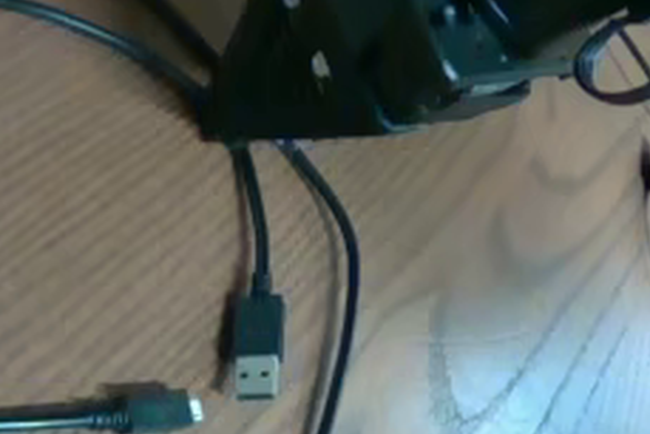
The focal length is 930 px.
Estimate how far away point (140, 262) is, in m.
0.264
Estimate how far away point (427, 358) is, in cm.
33.9
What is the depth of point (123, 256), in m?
0.261
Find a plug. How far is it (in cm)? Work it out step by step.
Position in the image: (256, 319)
Endpoints: (256, 293), (256, 398)
Span in the image = 398 - 293 = 105 px
Real span ≈ 3.1 cm
Depth = focal length * real span / span in the image = 930 * 3.1 / 105 = 27.5 cm
